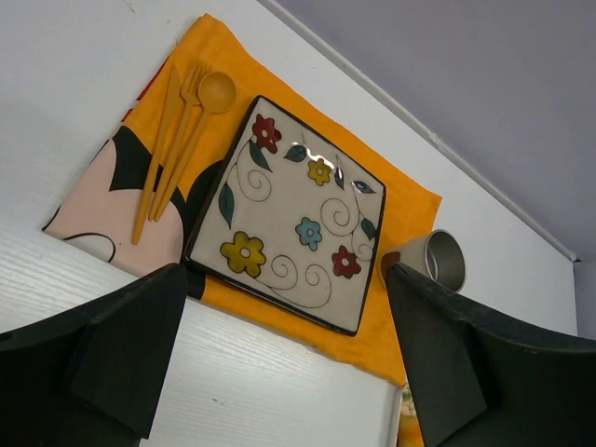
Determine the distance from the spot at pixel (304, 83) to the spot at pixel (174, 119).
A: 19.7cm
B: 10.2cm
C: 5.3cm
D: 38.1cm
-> A
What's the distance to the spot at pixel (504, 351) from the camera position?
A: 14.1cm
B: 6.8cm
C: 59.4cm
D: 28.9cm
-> B
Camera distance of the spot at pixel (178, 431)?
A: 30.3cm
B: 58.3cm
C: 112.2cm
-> A
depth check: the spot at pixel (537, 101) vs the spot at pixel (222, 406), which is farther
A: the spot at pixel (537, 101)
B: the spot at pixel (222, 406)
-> A
